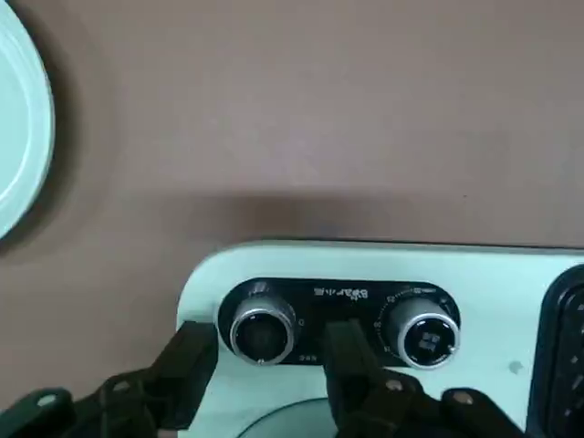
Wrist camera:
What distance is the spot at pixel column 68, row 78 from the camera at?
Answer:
Approximately 228 millimetres.
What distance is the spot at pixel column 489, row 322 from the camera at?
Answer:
Approximately 198 millimetres.
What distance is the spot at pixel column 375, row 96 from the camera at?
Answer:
Approximately 234 millimetres.
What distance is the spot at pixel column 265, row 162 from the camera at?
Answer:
Approximately 238 millimetres.
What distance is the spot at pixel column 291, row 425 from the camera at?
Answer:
Approximately 192 millimetres.
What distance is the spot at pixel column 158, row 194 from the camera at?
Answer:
Approximately 239 millimetres.
